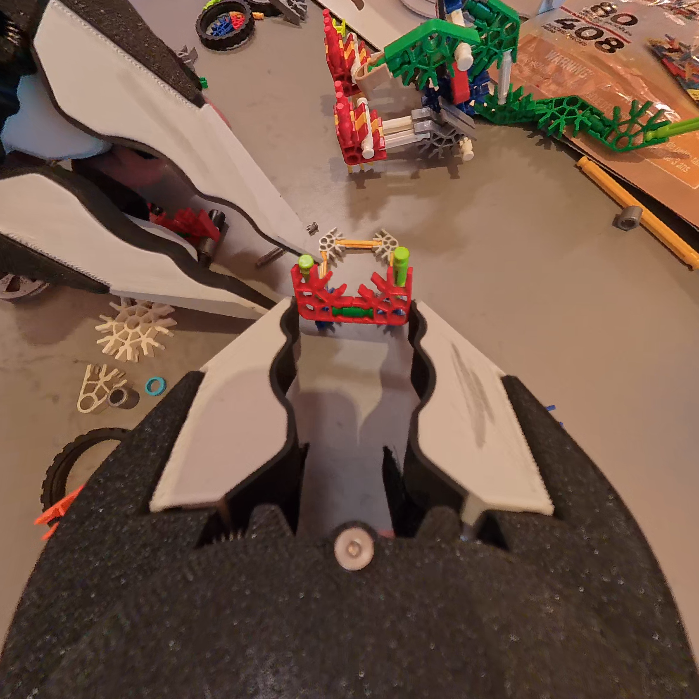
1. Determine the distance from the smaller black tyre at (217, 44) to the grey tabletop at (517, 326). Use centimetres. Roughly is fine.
It comes to 29 centimetres.
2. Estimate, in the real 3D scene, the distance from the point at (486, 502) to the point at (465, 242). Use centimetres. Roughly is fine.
Somewhere around 15 centimetres.
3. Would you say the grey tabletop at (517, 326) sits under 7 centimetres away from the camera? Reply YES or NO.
NO
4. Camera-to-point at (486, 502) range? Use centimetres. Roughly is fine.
Roughly 6 centimetres from the viewpoint.
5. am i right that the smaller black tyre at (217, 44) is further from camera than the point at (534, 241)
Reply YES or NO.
YES
